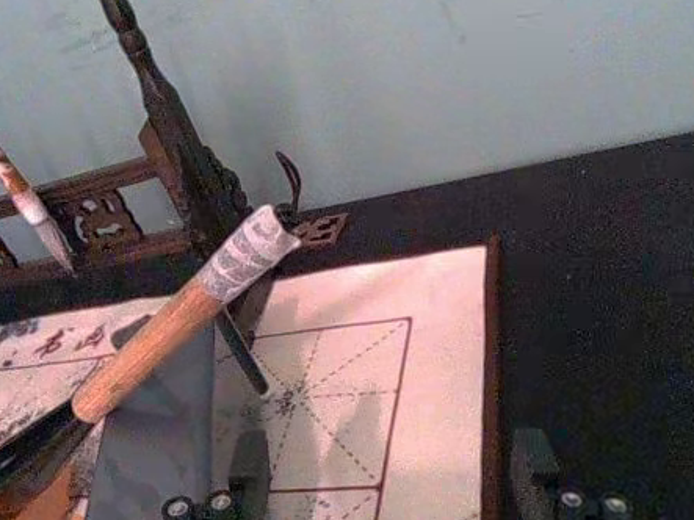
Query: the depth at the brush at column 165, row 332 in inches? Just the number.
Result: 7.7
Query: Estimate how far from the lens the point at column 536, row 154 is. Use inches. Just the number.
Result: 15.8
Query: Estimate the camera's range to the point at column 273, row 312. Use inches. Just the number.
Result: 14.3
Query: Camera distance of the point at column 216, row 69 in inches? Just the number.
Result: 16.3
